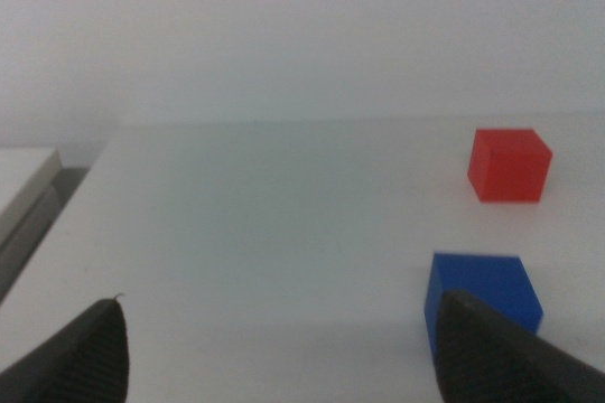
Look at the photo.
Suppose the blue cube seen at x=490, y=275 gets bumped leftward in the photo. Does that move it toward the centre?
yes
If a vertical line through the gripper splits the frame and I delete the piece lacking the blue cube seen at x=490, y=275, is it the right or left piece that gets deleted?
left
